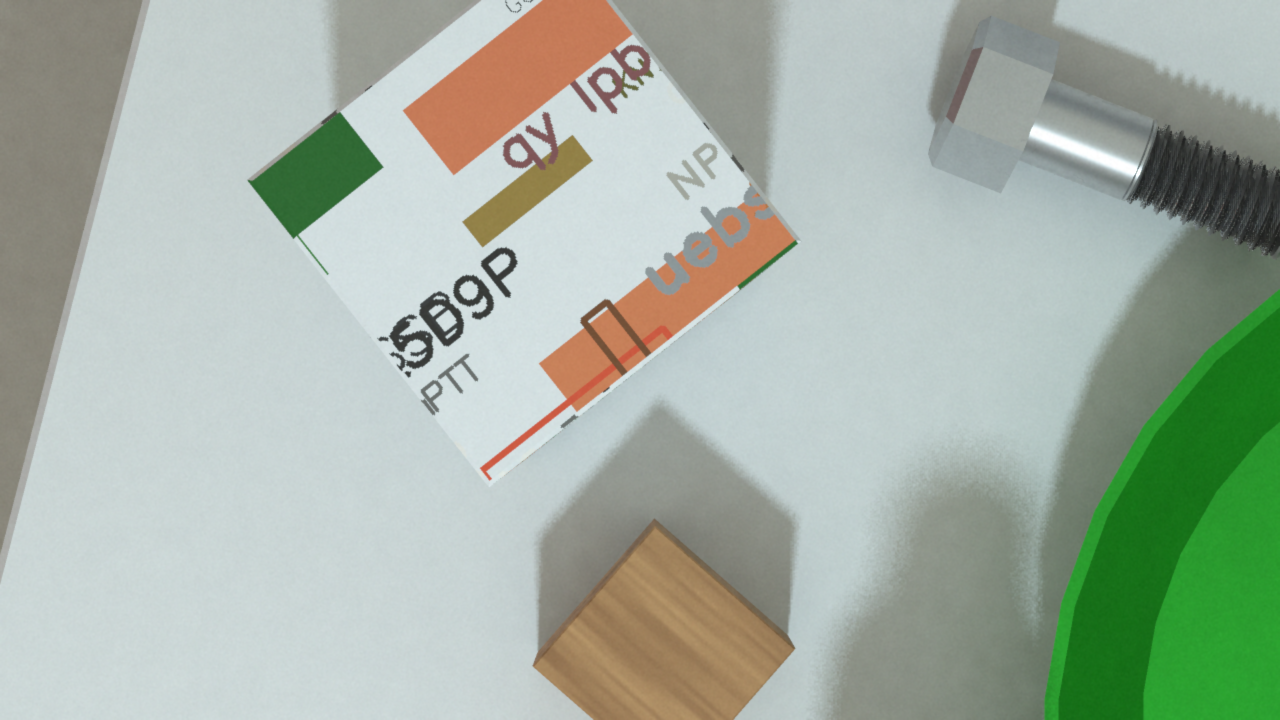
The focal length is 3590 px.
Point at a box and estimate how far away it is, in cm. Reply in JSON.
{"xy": [523, 217], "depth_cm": 61.8}
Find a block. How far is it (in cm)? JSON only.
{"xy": [663, 640], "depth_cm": 77.1}
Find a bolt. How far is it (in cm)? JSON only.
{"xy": [1091, 142], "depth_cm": 78.7}
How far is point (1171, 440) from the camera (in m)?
0.774
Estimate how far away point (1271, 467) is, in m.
0.807
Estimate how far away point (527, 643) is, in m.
0.811
